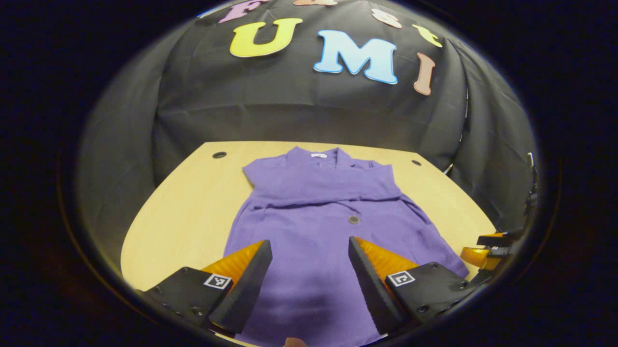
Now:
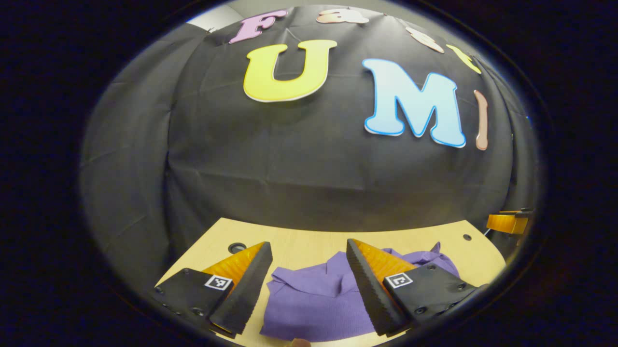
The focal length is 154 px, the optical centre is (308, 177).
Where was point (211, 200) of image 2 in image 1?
[196, 130]
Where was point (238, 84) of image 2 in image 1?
[225, 48]
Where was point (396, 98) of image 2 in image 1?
[338, 52]
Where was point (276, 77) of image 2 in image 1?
[254, 42]
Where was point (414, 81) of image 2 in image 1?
[355, 43]
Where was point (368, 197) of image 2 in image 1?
[317, 113]
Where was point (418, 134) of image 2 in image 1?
[353, 72]
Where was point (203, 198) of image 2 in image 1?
[190, 133]
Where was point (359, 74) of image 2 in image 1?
[315, 39]
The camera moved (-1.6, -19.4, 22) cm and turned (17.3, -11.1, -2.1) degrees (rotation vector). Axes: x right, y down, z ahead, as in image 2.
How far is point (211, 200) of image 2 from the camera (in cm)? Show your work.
In image 1: (196, 130)
Lens distortion: too large to triangulate
Depth by eye ≈ 60.8 cm
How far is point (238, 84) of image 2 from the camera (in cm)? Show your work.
In image 1: (225, 48)
Lens distortion: too large to triangulate
Depth by eye ≈ 47.5 cm
